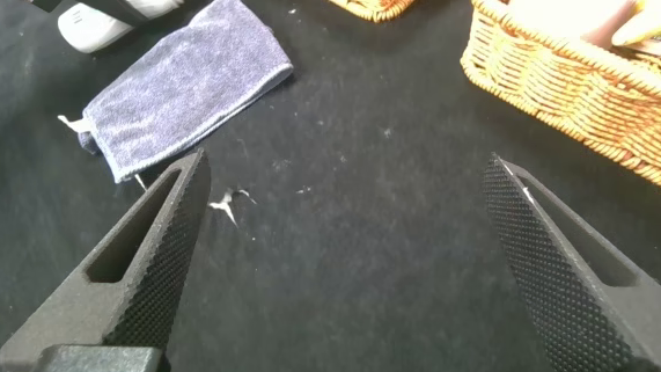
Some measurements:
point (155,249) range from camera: 9 cm
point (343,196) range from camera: 26 cm
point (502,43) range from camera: 23 cm
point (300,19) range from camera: 34 cm
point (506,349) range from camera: 21 cm
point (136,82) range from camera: 32 cm
